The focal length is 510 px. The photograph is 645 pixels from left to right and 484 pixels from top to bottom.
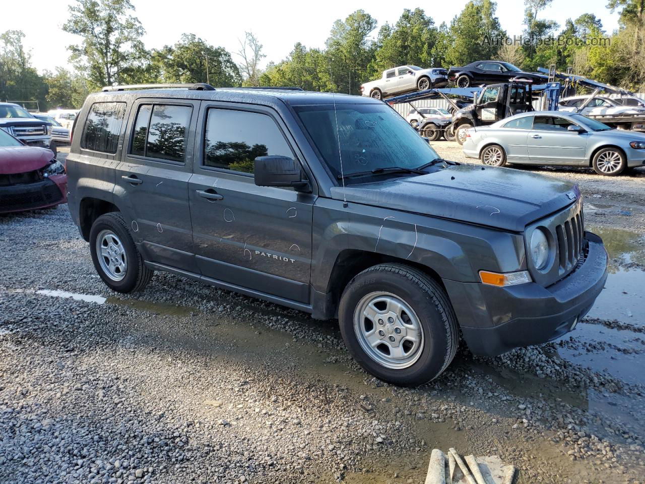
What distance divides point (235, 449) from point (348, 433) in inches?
25.8

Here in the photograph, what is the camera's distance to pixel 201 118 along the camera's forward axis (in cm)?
416

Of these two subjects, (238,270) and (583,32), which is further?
(583,32)

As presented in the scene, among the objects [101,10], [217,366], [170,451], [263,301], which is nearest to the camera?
[170,451]

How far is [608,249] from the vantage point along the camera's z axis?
21.4 feet

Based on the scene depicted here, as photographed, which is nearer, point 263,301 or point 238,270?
point 238,270

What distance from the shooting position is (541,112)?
1259 centimetres

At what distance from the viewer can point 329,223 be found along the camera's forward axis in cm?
346

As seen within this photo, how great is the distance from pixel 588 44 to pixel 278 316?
5839 centimetres

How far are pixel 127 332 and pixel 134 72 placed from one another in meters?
57.7

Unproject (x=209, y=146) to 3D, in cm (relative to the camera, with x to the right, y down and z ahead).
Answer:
(-93, -78, 415)

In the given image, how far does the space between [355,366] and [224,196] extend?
5.39 ft

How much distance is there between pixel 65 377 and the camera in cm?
362

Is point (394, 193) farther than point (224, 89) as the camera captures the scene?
No

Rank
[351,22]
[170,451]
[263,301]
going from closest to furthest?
[170,451] < [263,301] < [351,22]

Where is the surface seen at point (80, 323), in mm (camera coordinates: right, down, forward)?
(-2156, 731, 4516)

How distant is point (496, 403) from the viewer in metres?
3.25

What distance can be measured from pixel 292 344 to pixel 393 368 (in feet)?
3.30

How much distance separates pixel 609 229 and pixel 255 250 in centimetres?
600

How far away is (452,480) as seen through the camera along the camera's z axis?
8.46 ft

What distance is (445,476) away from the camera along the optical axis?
262 centimetres

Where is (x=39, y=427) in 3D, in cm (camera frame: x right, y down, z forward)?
(-171, 112, 305)

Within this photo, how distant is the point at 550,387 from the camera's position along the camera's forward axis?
3.40m
